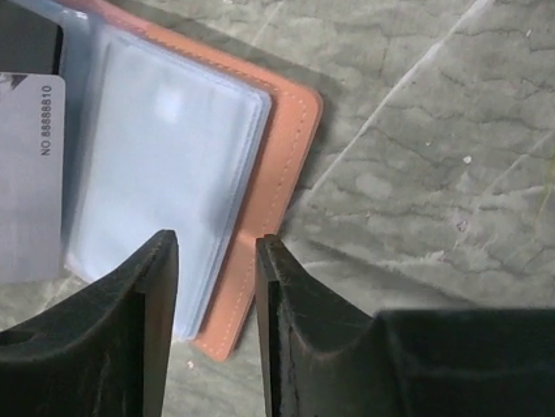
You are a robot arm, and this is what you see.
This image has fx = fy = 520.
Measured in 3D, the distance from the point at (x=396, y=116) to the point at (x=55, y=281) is 0.160 meters.
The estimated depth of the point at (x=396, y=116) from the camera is 0.138 meters.
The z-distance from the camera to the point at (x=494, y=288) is 0.144 meters.
